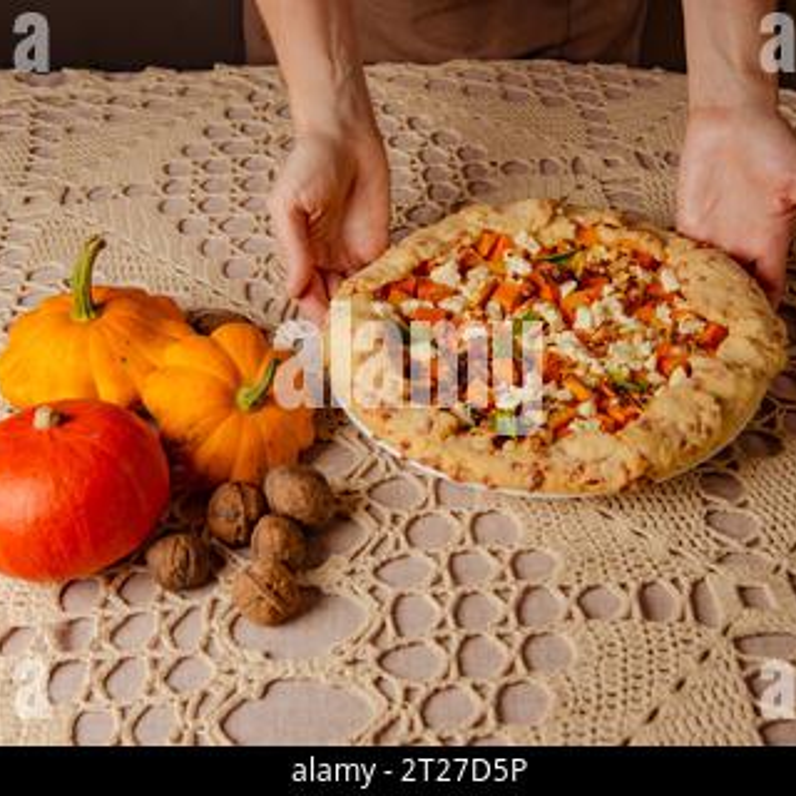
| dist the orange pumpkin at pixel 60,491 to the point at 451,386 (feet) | 0.9 |
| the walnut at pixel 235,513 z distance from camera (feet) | 3.9 |
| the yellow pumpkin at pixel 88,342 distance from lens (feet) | 4.1 |
